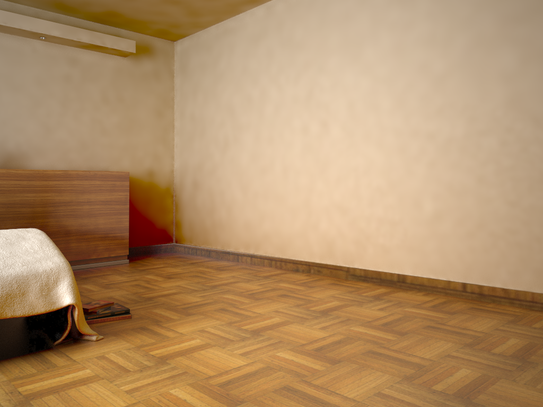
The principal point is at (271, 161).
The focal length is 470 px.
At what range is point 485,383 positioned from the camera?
1.68 metres

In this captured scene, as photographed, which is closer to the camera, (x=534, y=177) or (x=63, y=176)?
(x=534, y=177)

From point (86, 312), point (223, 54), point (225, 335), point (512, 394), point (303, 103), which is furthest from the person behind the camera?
point (223, 54)

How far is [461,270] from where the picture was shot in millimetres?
3006

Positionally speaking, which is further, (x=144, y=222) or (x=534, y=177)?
(x=144, y=222)

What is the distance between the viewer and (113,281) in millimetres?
3653

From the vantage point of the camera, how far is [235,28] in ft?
15.6

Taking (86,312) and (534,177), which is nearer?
(86,312)

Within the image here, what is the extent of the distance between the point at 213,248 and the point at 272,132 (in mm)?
1448

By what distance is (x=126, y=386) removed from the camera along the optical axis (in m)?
1.69

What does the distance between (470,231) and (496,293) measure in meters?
0.39

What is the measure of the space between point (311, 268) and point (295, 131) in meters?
1.18

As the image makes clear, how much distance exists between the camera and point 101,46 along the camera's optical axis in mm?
4722

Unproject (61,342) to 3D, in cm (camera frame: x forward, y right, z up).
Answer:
(217, -97, -84)

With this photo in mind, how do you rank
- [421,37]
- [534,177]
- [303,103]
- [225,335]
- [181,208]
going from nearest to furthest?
[225,335] < [534,177] < [421,37] < [303,103] < [181,208]

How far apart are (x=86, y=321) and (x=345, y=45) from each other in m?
2.68

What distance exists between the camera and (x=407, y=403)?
1.53 meters

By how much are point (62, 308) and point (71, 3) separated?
10.6 ft

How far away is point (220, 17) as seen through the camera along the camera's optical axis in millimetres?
4807

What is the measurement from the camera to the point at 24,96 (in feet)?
14.5

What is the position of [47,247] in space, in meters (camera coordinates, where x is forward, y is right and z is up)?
(2.26, -1.08, -0.42)

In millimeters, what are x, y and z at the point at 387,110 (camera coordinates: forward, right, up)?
(3440, 855, 374)

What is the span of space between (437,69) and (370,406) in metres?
2.33
